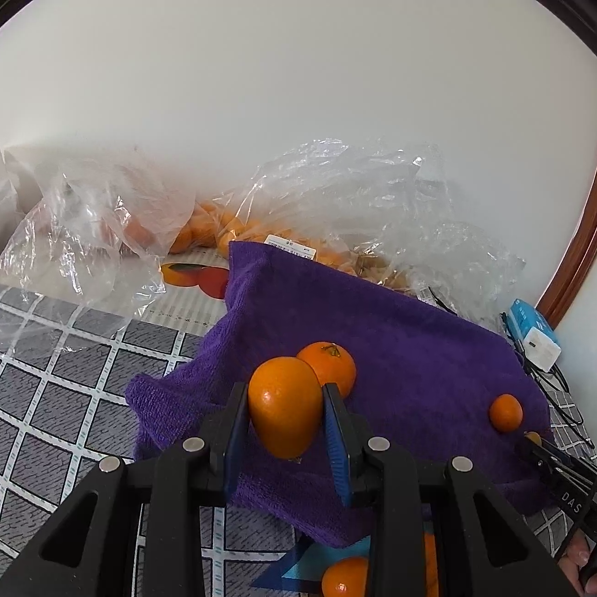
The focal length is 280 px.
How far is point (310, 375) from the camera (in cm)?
11.0
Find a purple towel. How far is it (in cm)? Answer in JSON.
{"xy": [403, 349], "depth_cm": 26.0}
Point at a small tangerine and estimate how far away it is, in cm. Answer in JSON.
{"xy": [504, 411], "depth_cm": 19.6}
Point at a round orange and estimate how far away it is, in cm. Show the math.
Pixel: (329, 364)
Edge pixels: (312, 343), (352, 388)
Size in pixels = sqrt((352 - 312)**2 + (388 - 343)**2) = 60 px
Actual size ~ 3.9 cm
Depth = focal length * actual size / size in pixels = 280 * 3.9 / 60 = 18.2 cm
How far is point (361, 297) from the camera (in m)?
0.271
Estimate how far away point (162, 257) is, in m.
0.184
